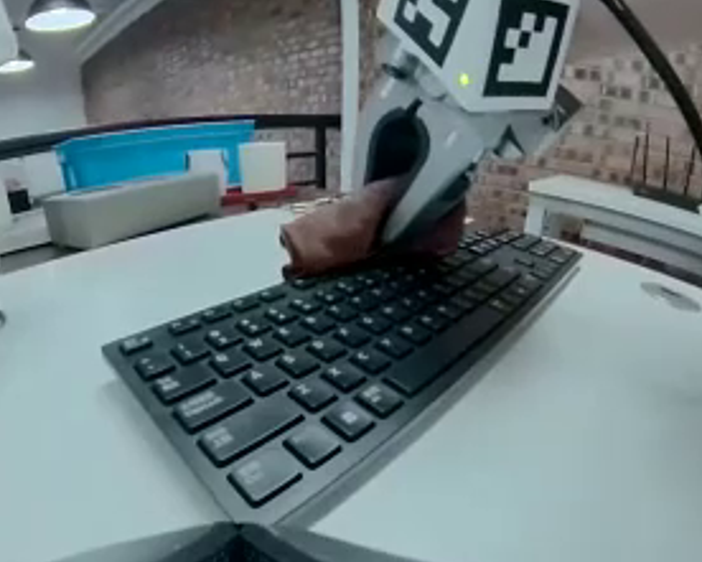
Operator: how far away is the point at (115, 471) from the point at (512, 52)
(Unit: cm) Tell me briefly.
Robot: Somewhere around 25.6cm.
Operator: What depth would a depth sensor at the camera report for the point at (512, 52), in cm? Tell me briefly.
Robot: It's roughly 17.9cm from the lens.
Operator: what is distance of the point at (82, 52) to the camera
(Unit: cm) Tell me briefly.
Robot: Somewhere near 421.2cm.
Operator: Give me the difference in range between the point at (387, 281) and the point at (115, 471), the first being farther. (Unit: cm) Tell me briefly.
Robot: by 15.3cm
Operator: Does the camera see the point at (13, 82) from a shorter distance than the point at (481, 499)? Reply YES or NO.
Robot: NO
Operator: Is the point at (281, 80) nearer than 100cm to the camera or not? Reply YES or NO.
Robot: NO
